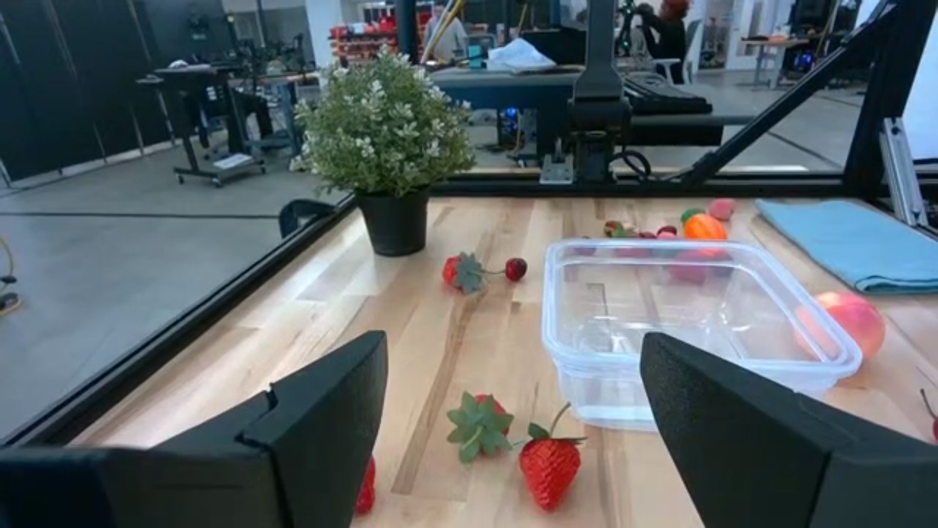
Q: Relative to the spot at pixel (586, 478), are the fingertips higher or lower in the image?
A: In the image, the fingertips appear higher than the spot at pixel (586, 478).
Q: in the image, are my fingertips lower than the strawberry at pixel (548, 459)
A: No.
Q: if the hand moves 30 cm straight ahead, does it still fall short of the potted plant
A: Yes.
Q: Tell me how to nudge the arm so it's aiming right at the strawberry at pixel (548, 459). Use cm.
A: Go 3.0 cm to the right and 12.8 cm down.
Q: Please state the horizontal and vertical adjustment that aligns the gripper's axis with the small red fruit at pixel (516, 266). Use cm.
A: Aligning the claw with the small red fruit at pixel (516, 266) in the gripper's own frame takes 3.2 cm to the right and 10.6 cm down.
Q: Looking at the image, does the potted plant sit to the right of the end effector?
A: No.
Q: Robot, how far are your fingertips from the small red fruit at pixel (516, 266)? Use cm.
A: The small red fruit at pixel (516, 266) is 37.1 cm away.
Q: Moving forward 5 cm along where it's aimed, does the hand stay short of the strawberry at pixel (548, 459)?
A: Yes.
